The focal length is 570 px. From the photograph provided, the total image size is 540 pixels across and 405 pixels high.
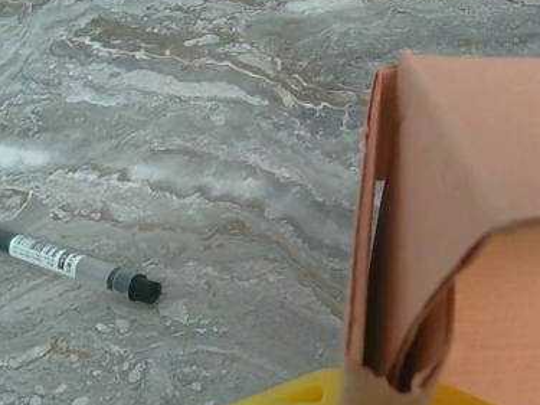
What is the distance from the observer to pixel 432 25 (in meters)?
0.26

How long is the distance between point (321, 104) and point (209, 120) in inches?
1.82

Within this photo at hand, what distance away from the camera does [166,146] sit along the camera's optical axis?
0.23 meters

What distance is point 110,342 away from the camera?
17.5cm

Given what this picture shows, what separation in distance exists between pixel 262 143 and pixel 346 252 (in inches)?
2.42

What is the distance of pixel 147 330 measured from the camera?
0.578 ft

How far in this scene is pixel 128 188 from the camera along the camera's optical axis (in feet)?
0.71

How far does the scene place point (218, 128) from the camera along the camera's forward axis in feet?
0.76

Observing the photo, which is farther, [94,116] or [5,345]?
[94,116]

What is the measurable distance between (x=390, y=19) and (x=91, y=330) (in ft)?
0.62

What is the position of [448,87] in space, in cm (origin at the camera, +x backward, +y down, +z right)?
(-6.0, -1.3, 2.0)

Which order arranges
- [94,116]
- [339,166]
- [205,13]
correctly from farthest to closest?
[205,13] > [94,116] > [339,166]

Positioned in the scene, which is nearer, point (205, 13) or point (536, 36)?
point (536, 36)

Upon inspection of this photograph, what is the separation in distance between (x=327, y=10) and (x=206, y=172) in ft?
0.38

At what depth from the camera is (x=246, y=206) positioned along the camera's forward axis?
203 millimetres

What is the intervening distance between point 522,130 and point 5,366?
0.17m

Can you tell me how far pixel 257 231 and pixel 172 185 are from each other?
40 millimetres

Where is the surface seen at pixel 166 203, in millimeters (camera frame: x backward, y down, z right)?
(-208, 0, -36)

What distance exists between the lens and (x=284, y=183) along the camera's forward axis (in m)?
0.21

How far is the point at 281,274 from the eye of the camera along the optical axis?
0.18 metres

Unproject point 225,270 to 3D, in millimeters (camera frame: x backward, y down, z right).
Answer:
(-186, 22, -14)

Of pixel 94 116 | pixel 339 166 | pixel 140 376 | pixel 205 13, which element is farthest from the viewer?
pixel 205 13
